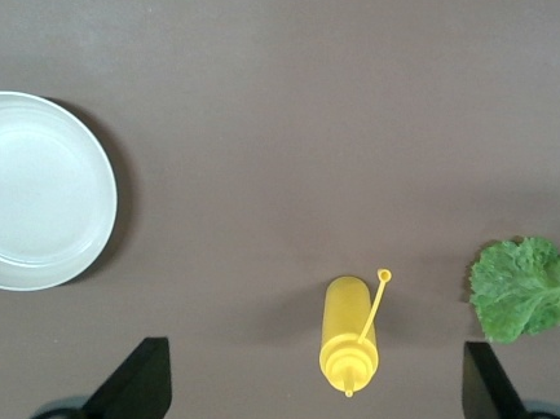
**Question:** To get to the lettuce leaf, must the yellow squeeze bottle move right or left in the picture?
**Answer:** right

**Question:** Moving 38 cm along the pointing direction, do the gripper's fingertips overshoot the yellow squeeze bottle? (Y/N)
**Answer:** Y

